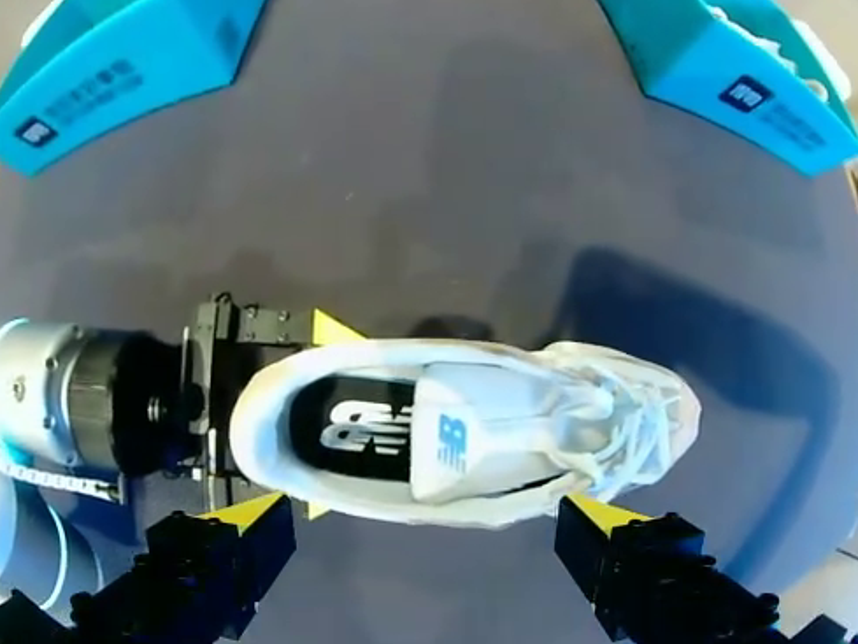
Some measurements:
Which is the wider of the two in real life, the tongue or the white shoe?
Answer: white shoe
The dark insole: which way does the tongue have to move to get there, right or left?
Answer: left
Hey, how would you shift the tongue at [481, 437] so it ends up where the white shoe at [414, 432] is? Use the camera's left/right, up/down and forward/back. I need it in centimetres. Count right and down and forward as positive.
Answer: (-3.0, -0.4, -0.5)
